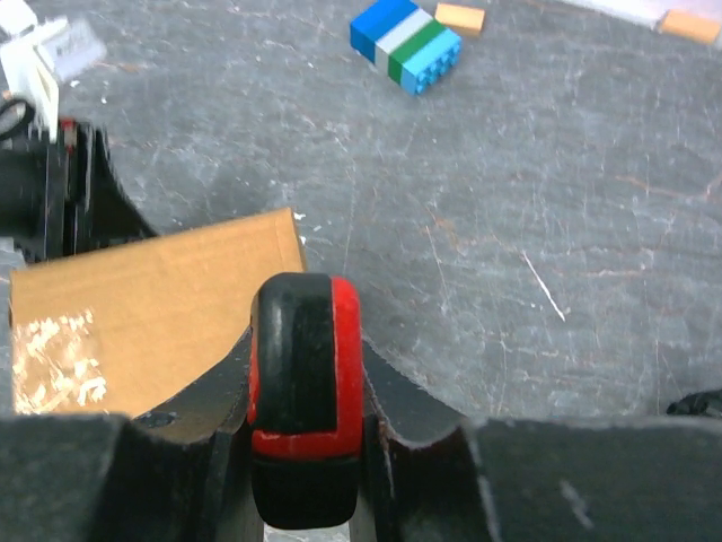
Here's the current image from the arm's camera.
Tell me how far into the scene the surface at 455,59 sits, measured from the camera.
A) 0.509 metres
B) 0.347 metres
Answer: A)
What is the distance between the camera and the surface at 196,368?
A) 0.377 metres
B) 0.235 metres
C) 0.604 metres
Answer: B)
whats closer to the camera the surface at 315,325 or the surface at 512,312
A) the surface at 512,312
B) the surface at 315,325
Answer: B)
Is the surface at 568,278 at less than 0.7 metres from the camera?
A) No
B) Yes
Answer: B)
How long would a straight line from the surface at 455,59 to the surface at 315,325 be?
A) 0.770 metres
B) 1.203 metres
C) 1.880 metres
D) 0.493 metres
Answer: D)
